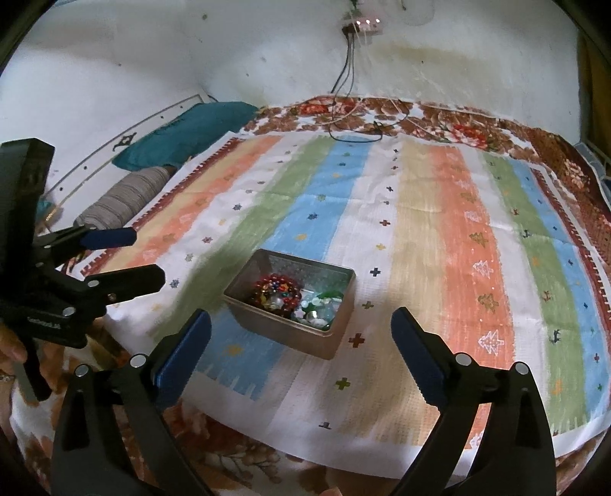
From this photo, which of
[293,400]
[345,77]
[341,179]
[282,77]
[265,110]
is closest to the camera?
[293,400]

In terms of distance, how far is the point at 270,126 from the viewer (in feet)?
3.010

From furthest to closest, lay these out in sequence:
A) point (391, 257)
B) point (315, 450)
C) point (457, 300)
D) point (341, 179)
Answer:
point (341, 179) → point (391, 257) → point (457, 300) → point (315, 450)

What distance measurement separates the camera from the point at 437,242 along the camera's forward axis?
0.358 m

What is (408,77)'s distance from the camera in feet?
2.395

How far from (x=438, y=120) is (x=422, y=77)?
0.230 m

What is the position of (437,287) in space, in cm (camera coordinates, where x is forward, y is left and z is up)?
(30.0, -19.2, -5.6)

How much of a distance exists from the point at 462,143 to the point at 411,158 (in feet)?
0.943

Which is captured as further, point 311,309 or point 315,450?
point 311,309

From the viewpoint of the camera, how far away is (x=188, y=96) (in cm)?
101.2

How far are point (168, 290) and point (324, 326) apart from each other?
0.284 meters

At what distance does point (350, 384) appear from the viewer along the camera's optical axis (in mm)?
224

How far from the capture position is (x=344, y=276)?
11.07 inches

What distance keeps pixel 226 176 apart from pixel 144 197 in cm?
30.2

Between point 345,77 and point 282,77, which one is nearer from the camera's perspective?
point 345,77

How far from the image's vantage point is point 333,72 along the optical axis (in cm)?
84.3

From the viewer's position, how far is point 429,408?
0.184 metres

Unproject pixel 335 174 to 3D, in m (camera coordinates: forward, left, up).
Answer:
(0.563, -0.077, 0.185)

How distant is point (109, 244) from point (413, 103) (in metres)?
1.068

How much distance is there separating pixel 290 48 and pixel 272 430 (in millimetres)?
1291

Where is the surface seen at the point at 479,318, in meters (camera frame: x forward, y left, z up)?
(0.250, -0.242, -0.095)

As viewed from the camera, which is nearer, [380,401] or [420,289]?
[380,401]

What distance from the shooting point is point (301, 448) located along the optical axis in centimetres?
17.1
